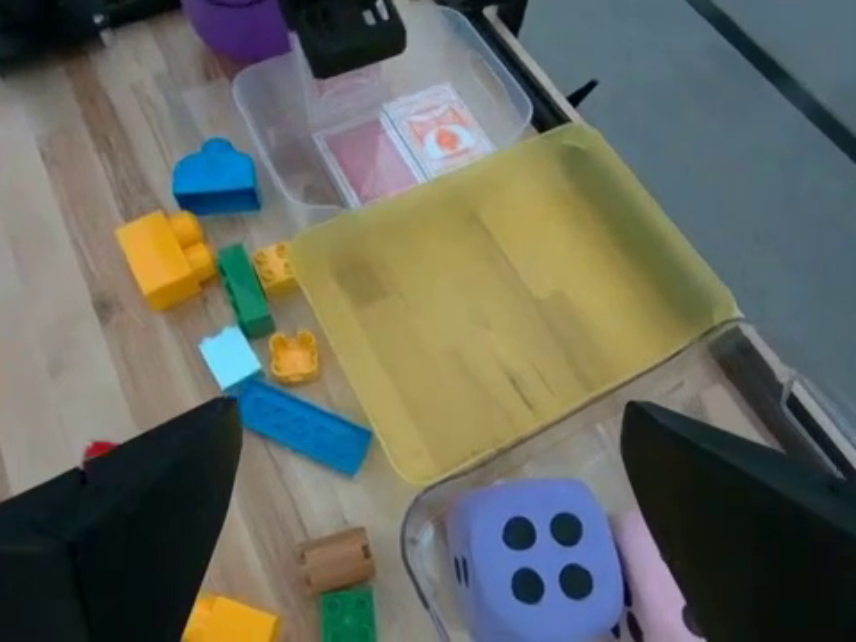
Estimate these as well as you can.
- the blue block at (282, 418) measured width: 3.2 cm.
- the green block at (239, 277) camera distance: 41.9 cm.
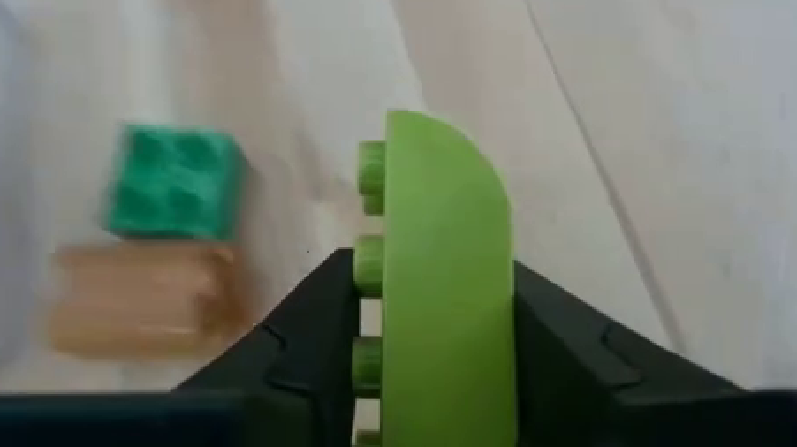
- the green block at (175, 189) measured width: 3.4 cm.
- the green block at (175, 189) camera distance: 16.0 cm.
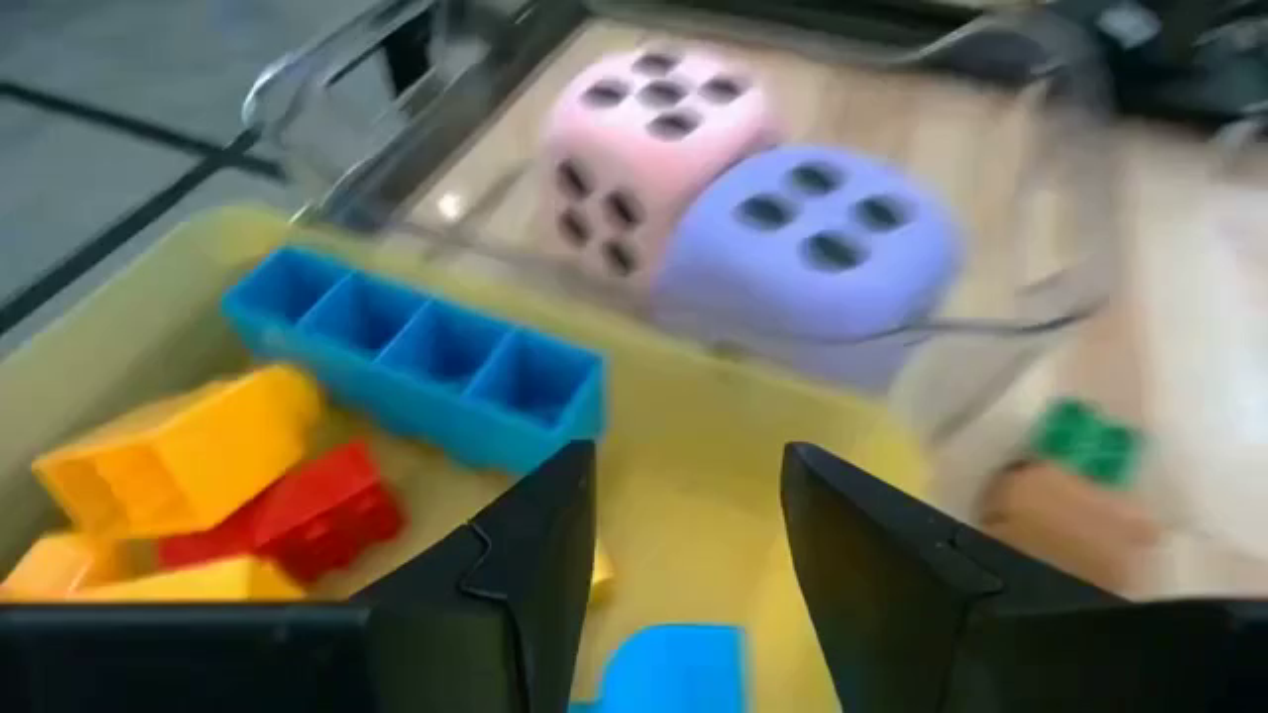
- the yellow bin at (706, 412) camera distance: 20.9 cm.
